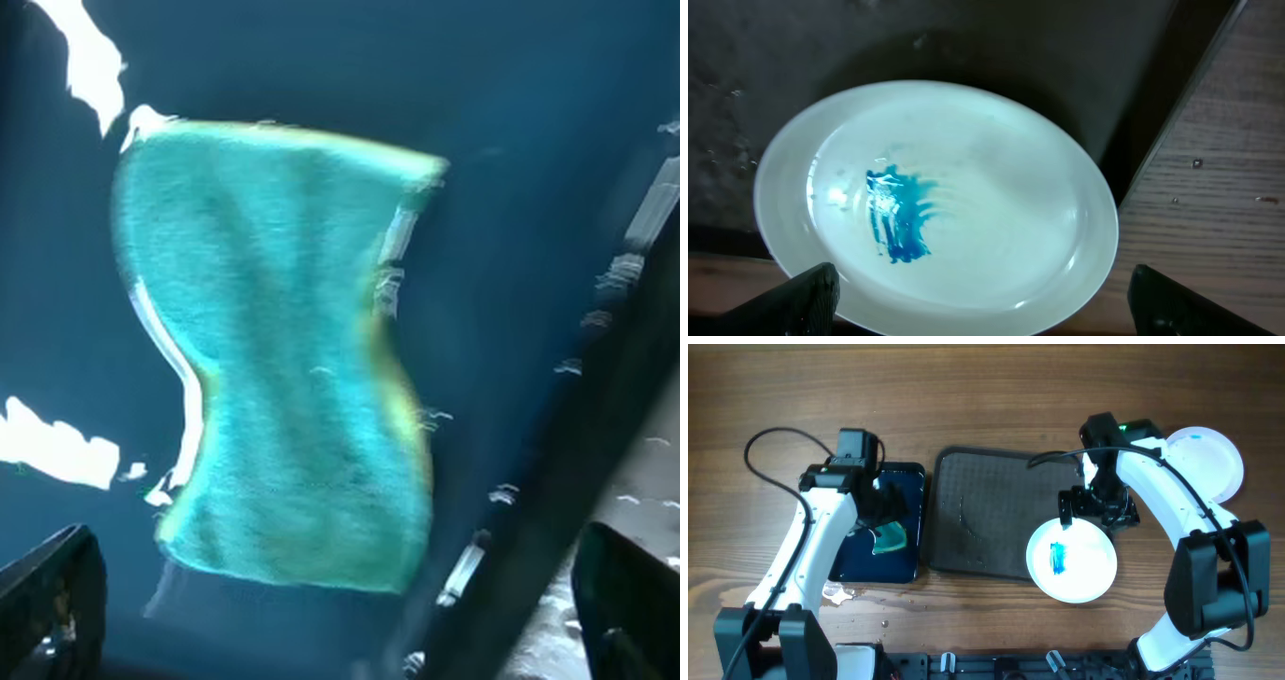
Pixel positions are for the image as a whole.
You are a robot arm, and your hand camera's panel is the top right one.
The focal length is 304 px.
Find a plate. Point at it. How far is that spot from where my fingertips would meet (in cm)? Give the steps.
Where the fingertips would meet: at (983, 278), depth ≈ 9.5 cm
Plate: at (940, 205), depth ≈ 16.4 cm
Ahead = object depth − fingertip depth = 16.4 − 9.5 = 6.9 cm
Right of the fingertips ≈ -2.3 cm
Down from the fingertips ≈ -1.4 cm
Straight-line distance = √(ahead² + right² + down²) = √(6.9² + (-2.3)² + (-1.4)²) = 7.4 cm
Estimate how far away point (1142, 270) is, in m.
0.088
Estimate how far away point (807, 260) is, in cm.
17.7
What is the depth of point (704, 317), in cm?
31.5
